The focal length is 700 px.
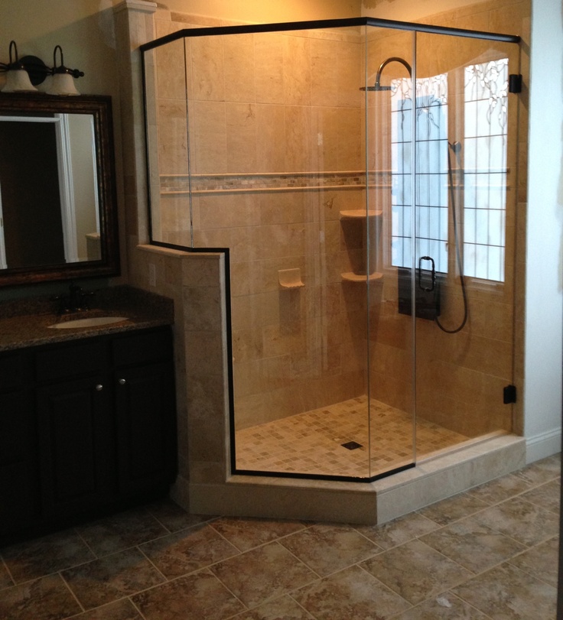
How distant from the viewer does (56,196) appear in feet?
11.2

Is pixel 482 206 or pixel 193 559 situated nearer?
pixel 193 559

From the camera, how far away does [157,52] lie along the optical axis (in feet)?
11.0

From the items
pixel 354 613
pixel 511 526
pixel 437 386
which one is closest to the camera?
pixel 354 613

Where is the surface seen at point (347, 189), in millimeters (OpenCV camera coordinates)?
(305, -554, 3252)

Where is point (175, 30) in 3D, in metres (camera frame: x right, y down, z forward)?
(-0.54, -1.43, 3.60)

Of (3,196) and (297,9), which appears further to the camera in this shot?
(297,9)

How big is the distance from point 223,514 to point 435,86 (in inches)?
91.8

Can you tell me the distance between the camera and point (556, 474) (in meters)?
3.68

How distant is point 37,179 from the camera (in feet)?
11.0

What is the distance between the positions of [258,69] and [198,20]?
0.61 m

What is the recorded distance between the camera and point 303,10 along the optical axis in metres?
4.11

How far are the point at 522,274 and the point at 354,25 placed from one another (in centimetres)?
153

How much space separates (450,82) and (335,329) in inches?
54.5

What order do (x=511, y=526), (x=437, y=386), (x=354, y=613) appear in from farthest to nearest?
(x=437, y=386) → (x=511, y=526) → (x=354, y=613)

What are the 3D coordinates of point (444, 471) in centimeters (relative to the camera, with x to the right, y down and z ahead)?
(79, 78, 340)

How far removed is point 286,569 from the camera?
9.33ft

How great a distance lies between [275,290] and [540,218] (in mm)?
1418

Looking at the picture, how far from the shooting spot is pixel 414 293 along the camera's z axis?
3.46 metres

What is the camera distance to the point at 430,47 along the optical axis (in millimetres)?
3342

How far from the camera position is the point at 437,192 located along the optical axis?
3.64m

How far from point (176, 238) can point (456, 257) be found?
1.47m
